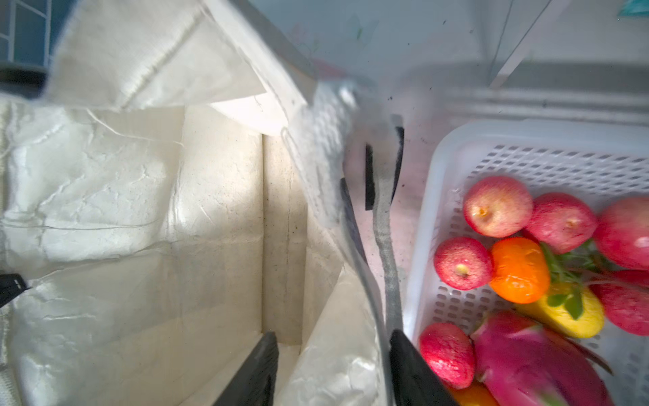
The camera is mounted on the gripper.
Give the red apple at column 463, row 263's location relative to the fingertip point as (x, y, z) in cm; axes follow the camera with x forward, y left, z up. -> (14.5, -14.1, 0.1)
